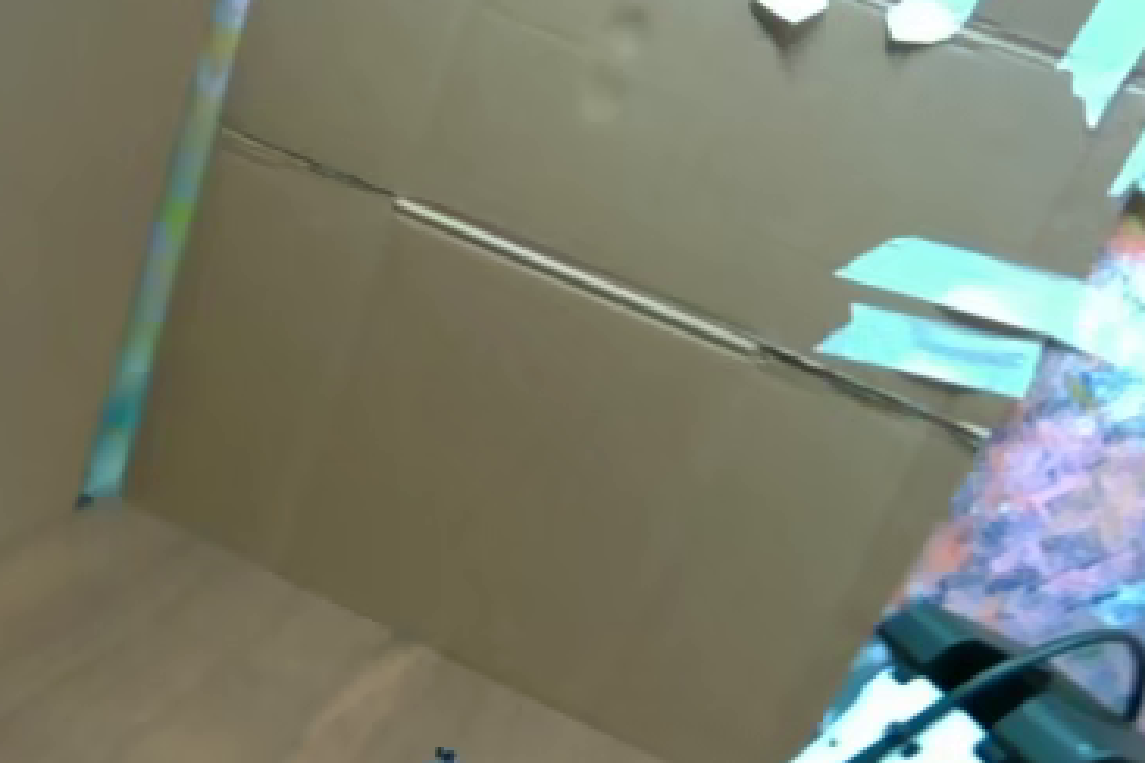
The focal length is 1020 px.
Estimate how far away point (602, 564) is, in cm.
105.7
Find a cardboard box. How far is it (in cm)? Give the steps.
Location: (508, 420)
Edges: (211, 188), (969, 447)
Apparent size = √((969 - 211)² + (447 - 188)²) = 801 px
Physical size ≈ 78.9 cm
Depth = focal length · physical size / apparent size = 1020 · 78.9 / 801 = 100.5 cm
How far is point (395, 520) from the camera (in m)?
1.109
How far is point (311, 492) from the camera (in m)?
1.129
